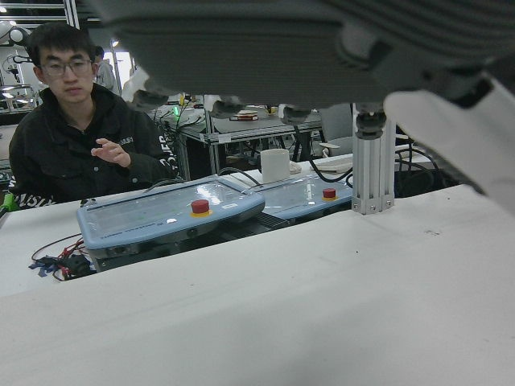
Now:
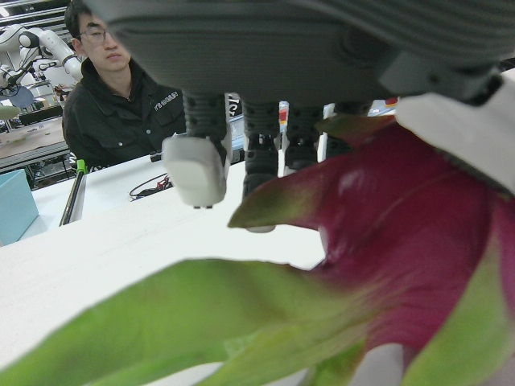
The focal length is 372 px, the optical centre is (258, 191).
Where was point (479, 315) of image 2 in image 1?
out of view
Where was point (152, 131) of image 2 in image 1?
[100, 169]
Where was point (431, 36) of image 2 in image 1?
on the gripper
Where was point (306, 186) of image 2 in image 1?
out of view
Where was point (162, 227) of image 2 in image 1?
out of view
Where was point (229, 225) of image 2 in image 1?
out of view
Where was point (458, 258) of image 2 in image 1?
out of view
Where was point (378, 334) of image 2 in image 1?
out of view
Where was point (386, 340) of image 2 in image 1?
out of view
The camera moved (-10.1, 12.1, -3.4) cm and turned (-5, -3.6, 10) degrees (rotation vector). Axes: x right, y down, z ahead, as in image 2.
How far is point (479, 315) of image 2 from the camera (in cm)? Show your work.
Match in image 1: out of view, so can't triangulate
Depth ≈ 9.9 cm
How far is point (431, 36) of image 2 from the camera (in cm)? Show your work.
Match in image 1: it moves with the camera, so can't triangulate
Depth ≈ 6.3 cm
